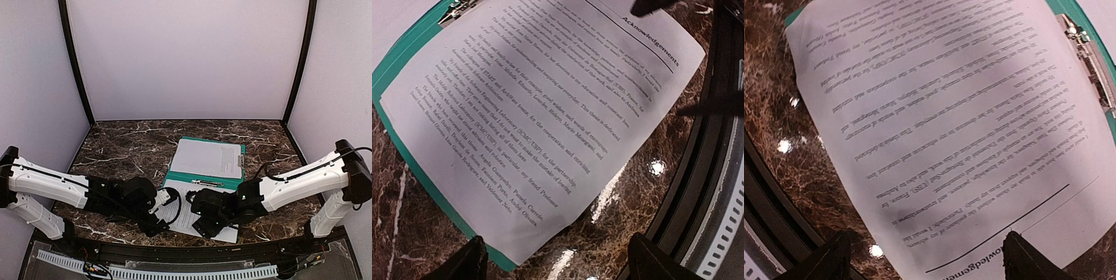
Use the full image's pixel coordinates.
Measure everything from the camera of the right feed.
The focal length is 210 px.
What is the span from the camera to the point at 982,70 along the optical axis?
13.5 cm

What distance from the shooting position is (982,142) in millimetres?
136

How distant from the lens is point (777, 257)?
0.127 m

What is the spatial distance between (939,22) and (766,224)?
0.690 ft

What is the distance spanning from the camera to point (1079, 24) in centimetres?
14.4

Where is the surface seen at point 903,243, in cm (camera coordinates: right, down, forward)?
(-1.8, 7.1, 13.3)

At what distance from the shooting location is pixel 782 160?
0.428ft

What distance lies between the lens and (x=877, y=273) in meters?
0.134

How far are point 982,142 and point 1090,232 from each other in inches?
5.68

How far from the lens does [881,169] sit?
131mm

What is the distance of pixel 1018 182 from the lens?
0.137 meters

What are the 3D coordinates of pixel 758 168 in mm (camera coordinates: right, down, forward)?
(-138, 24, 129)

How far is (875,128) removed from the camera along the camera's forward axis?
0.130 meters

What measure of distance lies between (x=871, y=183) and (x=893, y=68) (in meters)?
0.077

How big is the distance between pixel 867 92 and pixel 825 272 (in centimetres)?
10.6

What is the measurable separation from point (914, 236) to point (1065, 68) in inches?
6.77

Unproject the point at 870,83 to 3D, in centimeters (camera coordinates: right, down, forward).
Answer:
(-3.9, -3.7, 13.0)

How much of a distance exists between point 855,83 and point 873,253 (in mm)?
121
